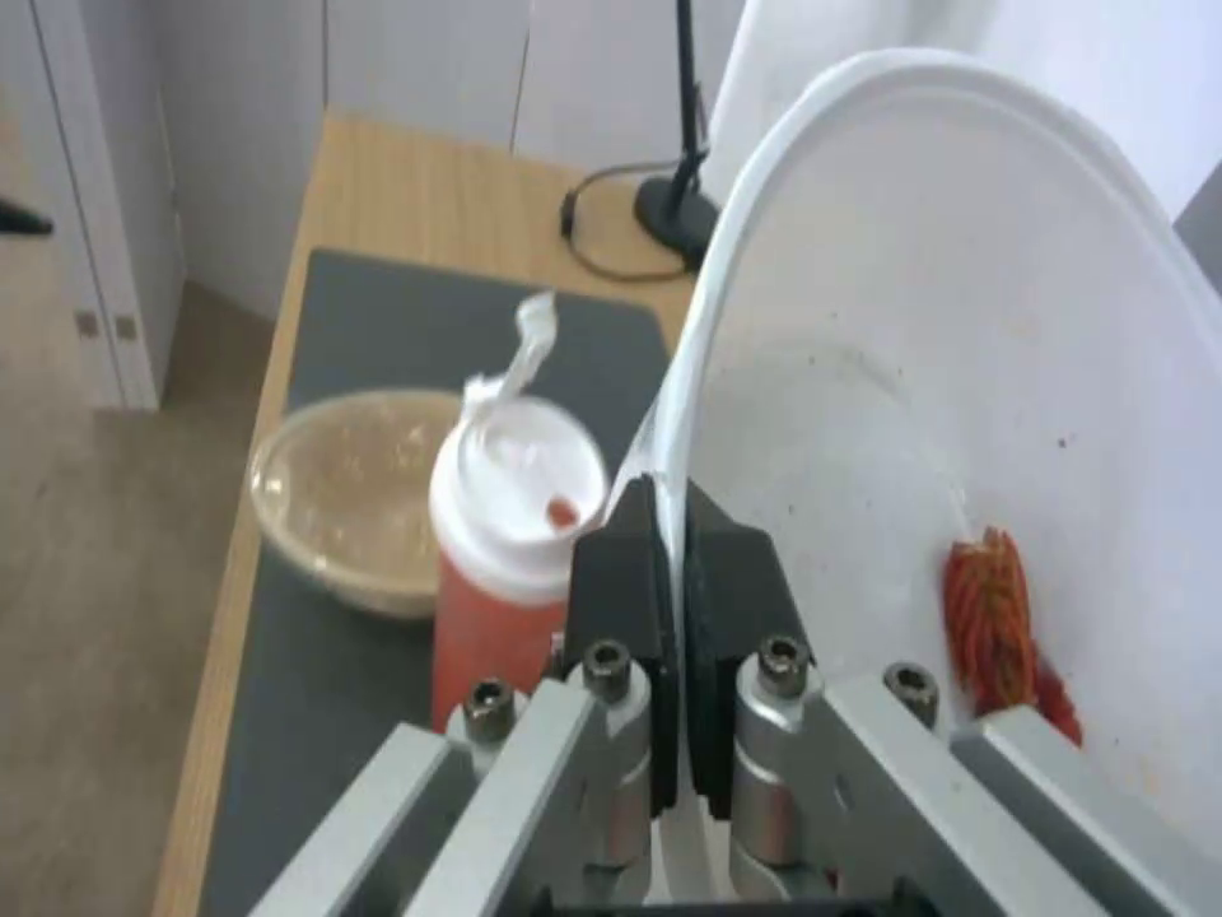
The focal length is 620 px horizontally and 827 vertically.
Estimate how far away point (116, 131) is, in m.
1.124
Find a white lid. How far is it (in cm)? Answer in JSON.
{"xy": [516, 456], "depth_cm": 30.1}
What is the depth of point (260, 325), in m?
1.643
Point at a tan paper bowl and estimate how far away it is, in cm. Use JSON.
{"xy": [341, 473], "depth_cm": 45.4}
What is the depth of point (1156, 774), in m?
0.198
